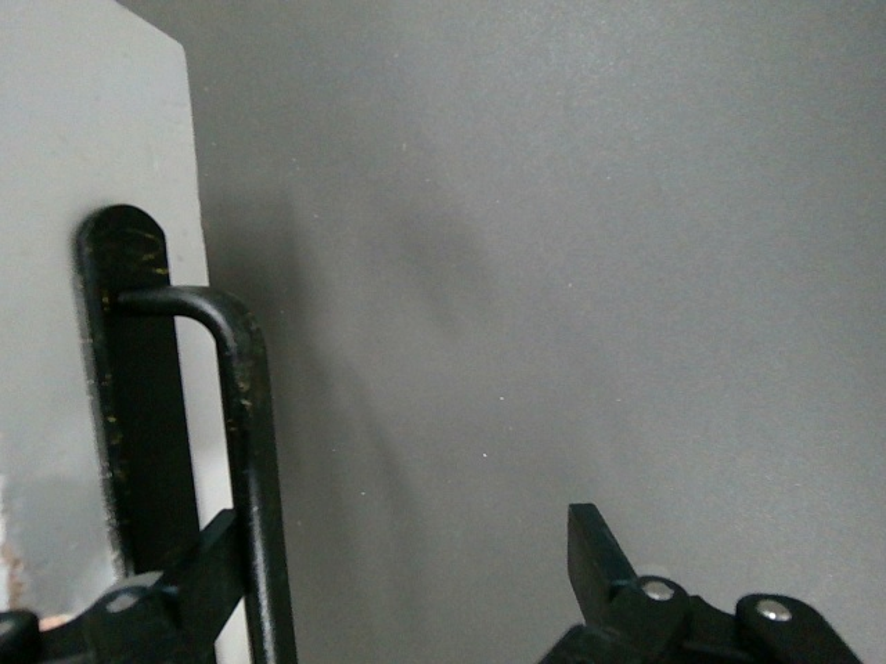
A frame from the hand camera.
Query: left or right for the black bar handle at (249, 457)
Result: Left, no doubt.
